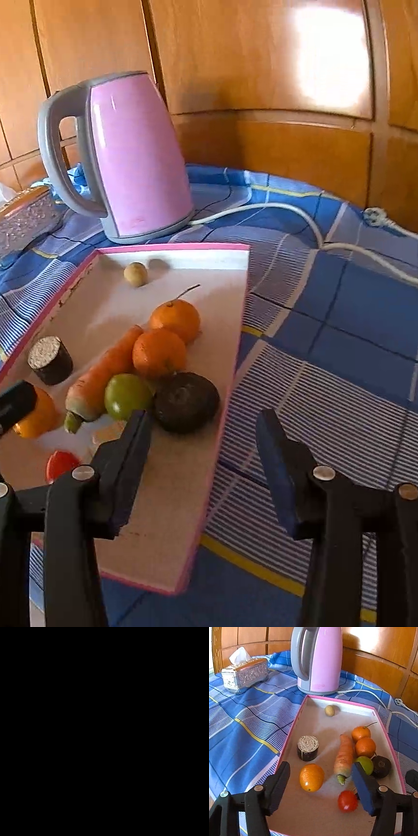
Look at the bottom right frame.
Question: So how far away from us is the carrot at 344,755 in this picture, in cm? Digits only.
Answer: 18.2

Question: How far into the scene is the silver tissue box at 244,675, counting from the camera, in cm? Digits only.
Answer: 34.7

Question: Which lies at the greater depth: the small yellowish fruit at 329,710 or the pink-rimmed tray at 382,728?
Answer: small yellowish fruit

Question: How much extra depth does the pink kettle at 319,657 have over the green fruit at 366,764, in cm? Digits only.
Answer: 12.8

